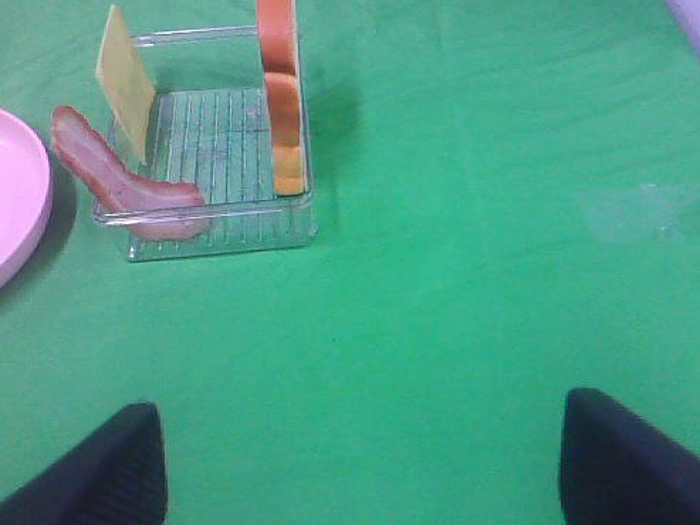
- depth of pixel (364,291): 0.44 meters.
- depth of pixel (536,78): 0.56 meters.
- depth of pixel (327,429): 0.38 meters.
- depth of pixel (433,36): 0.60 meters.
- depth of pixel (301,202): 0.44 meters.
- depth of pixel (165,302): 0.44 meters.
